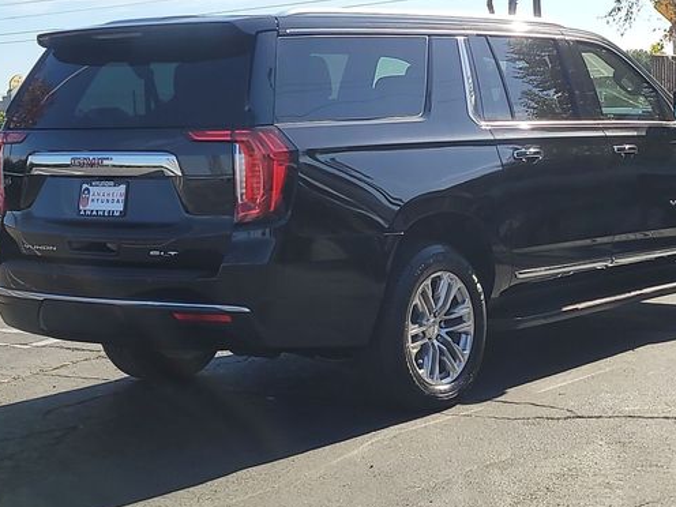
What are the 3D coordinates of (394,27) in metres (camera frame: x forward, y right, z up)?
(6.13, 0.29, 1.17)

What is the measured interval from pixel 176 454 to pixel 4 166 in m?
1.69

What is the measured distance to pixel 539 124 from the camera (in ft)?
22.0

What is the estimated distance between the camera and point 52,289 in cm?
561

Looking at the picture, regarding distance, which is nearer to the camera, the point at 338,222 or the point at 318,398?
the point at 338,222

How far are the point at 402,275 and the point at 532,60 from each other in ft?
6.06

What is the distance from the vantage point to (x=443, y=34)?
6371 mm

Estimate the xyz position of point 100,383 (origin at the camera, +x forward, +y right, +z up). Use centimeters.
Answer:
(709, -141, -77)

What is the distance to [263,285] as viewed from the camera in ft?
17.1

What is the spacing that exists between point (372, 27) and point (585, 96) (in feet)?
5.71

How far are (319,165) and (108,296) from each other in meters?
1.12

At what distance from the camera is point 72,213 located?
5589 mm

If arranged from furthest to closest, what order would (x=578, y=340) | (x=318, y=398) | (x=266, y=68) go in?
1. (x=578, y=340)
2. (x=318, y=398)
3. (x=266, y=68)

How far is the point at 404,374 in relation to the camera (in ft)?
19.1

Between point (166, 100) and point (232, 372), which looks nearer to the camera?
point (166, 100)

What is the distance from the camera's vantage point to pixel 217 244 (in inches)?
206

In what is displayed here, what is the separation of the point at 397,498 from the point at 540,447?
2.95ft

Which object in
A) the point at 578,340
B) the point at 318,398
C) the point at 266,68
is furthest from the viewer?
the point at 578,340

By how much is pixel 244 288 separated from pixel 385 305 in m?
0.86

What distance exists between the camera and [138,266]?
5380 millimetres

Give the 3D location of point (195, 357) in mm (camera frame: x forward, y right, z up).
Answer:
(6892, -821, -601)

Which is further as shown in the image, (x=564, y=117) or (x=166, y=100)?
(x=564, y=117)

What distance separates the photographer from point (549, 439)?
18.0 feet
